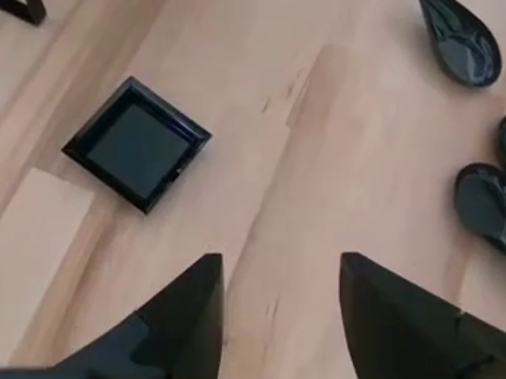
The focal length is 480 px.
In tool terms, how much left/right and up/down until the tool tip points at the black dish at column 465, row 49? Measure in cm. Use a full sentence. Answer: The sideways and vertical offset from the gripper's axis to the black dish at column 465, row 49 is 15 centimeters to the right and 4 centimeters up.
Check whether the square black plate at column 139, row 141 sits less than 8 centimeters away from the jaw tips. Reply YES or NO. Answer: NO
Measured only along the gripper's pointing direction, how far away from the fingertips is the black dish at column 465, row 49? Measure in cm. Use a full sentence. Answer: Counting only the direction the gripper points, the black dish at column 465, row 49 is ahead of the jaw tips by 26 centimeters.
